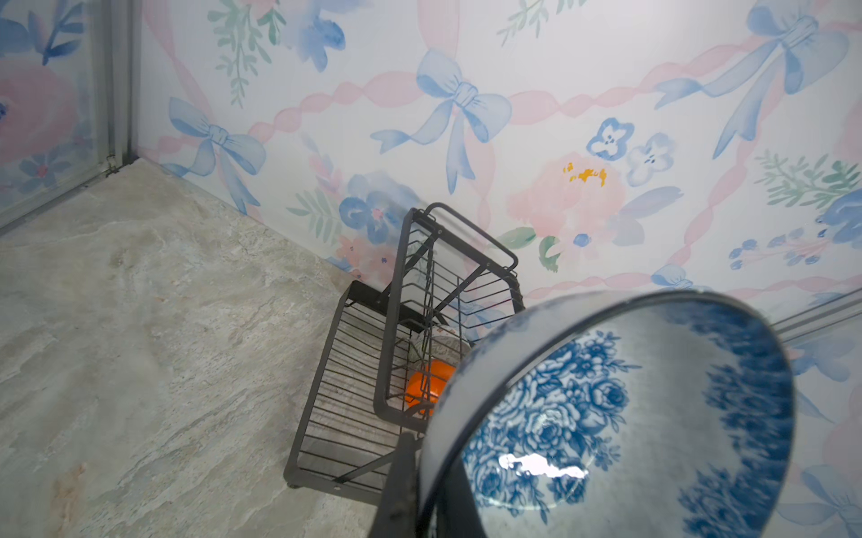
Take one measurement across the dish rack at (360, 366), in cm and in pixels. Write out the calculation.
True size ≈ 45.9 cm
Edges: (294, 487), (484, 232)
Apparent size = √((484 - 294)² + (487 - 232)²) = 318 px
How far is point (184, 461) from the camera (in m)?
0.33
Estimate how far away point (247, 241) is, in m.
0.52
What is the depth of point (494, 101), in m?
0.43
